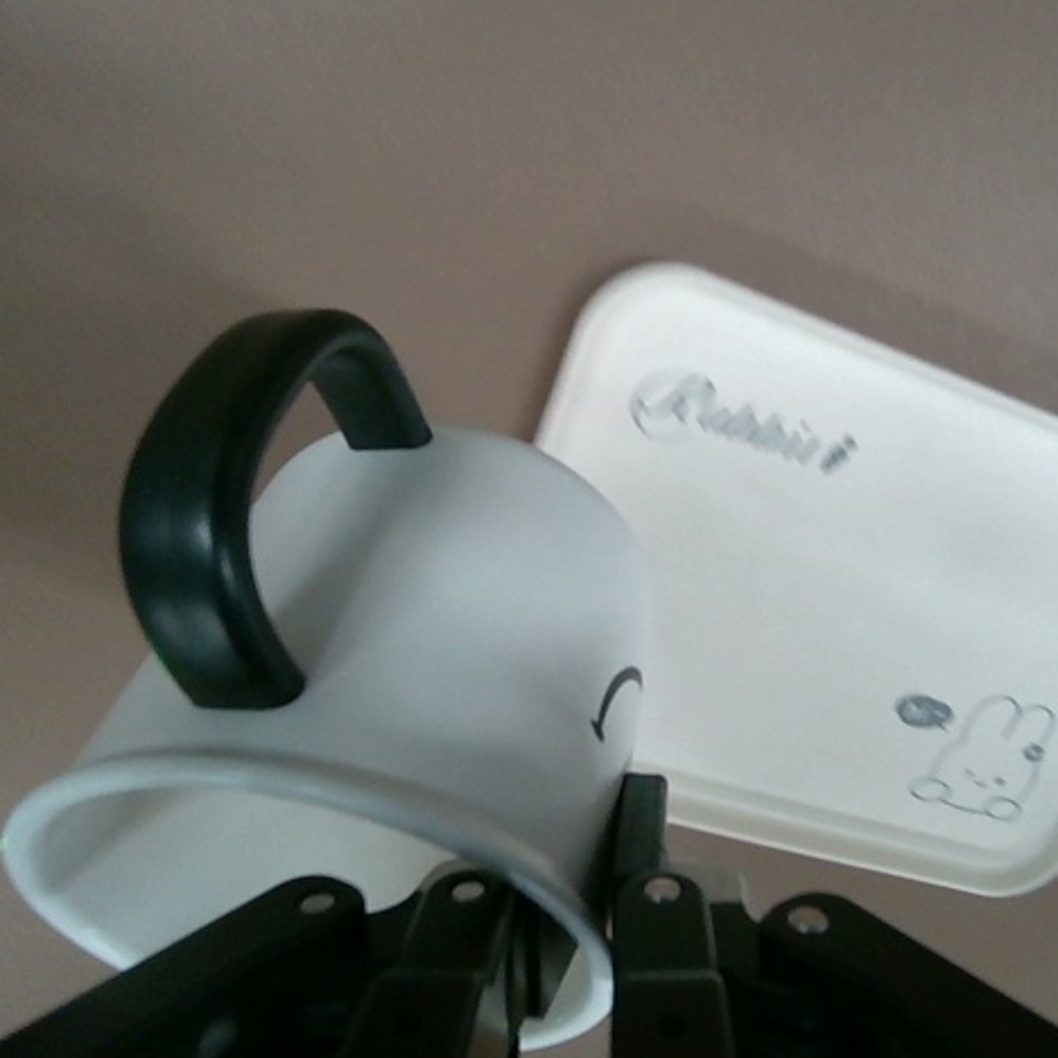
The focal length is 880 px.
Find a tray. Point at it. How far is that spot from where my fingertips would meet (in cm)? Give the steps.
Where the fingertips would meet: pixel (603, 856), depth ~ 16.4 cm
Tray: pixel (939, 604), depth ~ 37.1 cm
Forward = object depth - fingertip depth = 37.1 - 16.4 = 20.7 cm
Right of the fingertips ~ 12.9 cm
Down from the fingertips ~ -2.8 cm
Straight-line distance = sqrt(forward**2 + right**2 + down**2) = sqrt(20.7**2 + 12.9**2 + (-2.8)**2) = 24.6 cm
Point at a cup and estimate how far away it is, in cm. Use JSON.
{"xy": [387, 686], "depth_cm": 12.1}
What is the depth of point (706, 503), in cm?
34.1
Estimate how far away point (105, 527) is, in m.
0.318
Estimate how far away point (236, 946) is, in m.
0.104
